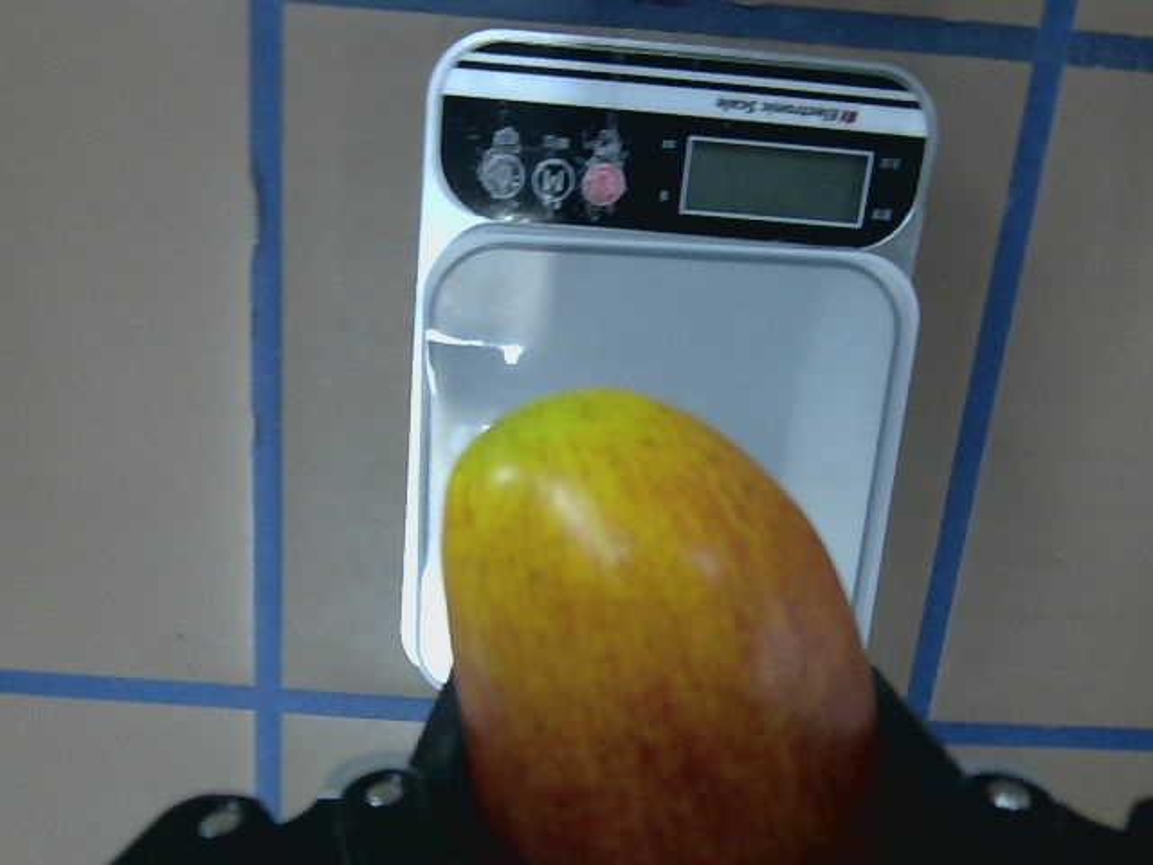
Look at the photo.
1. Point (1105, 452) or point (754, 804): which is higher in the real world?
Point (754, 804)
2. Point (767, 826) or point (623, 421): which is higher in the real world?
Point (767, 826)
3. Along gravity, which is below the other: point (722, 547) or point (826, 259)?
Point (826, 259)
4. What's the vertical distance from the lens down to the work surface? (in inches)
10.9 inches
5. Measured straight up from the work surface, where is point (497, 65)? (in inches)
0.9 inches
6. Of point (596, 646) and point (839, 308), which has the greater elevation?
Point (596, 646)
